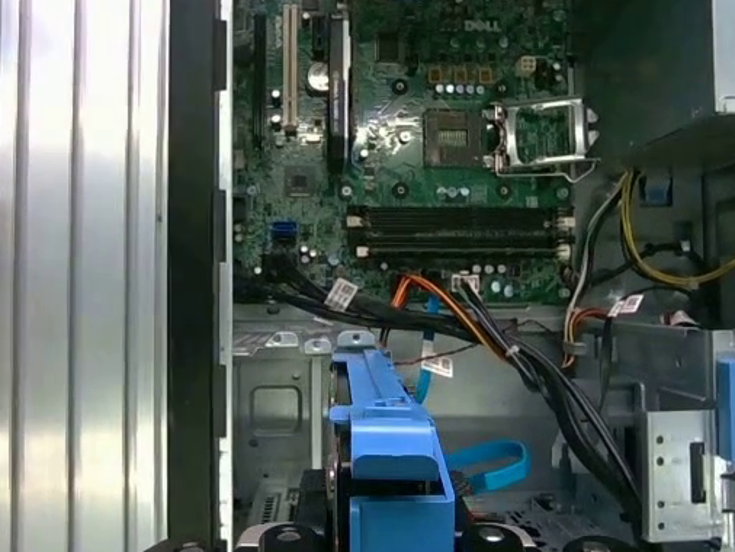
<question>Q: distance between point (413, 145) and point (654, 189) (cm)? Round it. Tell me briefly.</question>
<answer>Measured in 3D, the distance from point (413, 145) to point (654, 189) is 19 cm.</answer>
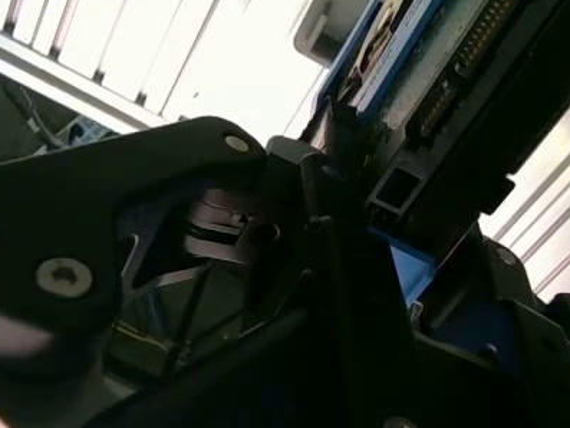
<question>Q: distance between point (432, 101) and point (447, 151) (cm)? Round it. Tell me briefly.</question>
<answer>Measured in 3D, the distance from point (432, 101) to point (447, 151) is 1 cm.</answer>
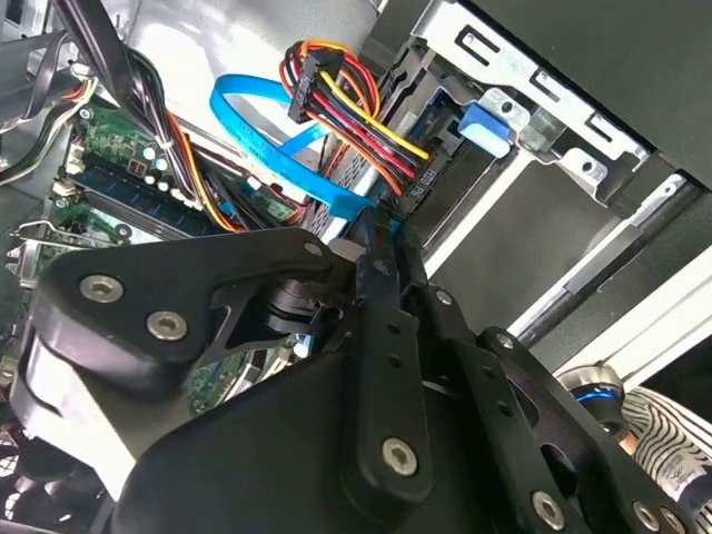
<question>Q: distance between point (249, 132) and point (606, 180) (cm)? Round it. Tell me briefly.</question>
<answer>Measured in 3D, the distance from point (249, 132) to point (606, 180) is 12 cm.</answer>
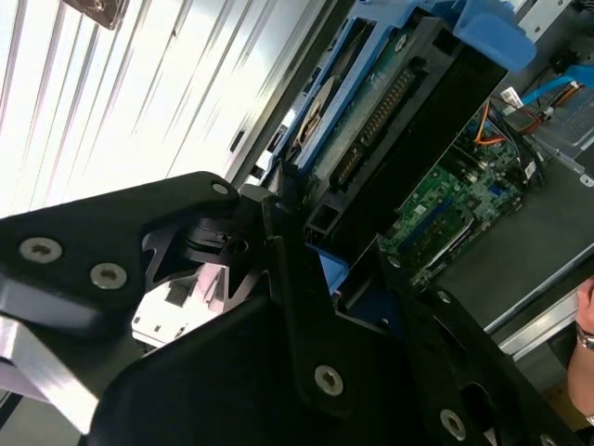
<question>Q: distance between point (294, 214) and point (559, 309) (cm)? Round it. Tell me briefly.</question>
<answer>Measured in 3D, the distance from point (294, 214) to point (559, 309) is 71 cm.</answer>
